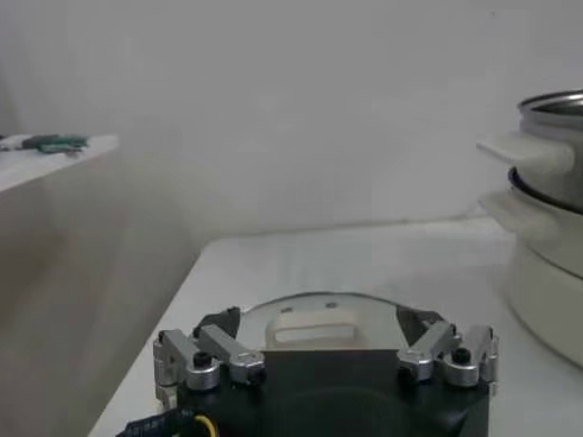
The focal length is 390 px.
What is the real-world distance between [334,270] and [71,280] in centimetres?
55.0

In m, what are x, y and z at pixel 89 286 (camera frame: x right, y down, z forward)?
(-0.404, 0.137, 0.783)

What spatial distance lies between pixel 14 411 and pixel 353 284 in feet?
2.959

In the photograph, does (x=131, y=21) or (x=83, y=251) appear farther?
(x=83, y=251)

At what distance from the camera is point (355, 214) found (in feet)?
2.288

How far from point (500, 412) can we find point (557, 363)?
0.086m

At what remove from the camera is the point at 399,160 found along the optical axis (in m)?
0.662

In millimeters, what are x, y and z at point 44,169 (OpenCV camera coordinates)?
(-264, -52, 419)

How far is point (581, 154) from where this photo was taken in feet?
0.947

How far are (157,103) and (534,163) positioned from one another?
1.861ft

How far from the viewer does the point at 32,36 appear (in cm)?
63.9

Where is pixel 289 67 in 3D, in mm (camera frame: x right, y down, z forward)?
(-4, -240, 625)

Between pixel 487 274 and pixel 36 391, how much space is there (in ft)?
3.188

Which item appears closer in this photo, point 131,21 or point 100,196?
point 131,21

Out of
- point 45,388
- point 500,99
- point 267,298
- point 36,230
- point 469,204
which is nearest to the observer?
point 267,298

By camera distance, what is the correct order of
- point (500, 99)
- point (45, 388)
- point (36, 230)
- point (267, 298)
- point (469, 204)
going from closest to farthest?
1. point (267, 298)
2. point (500, 99)
3. point (469, 204)
4. point (36, 230)
5. point (45, 388)

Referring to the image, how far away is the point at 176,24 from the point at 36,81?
0.265 m

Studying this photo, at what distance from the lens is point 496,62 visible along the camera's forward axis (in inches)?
23.62

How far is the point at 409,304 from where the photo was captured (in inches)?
18.07

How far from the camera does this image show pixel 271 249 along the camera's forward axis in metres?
0.646

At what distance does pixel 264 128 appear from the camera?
661 millimetres

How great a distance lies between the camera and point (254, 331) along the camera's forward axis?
43.9 centimetres
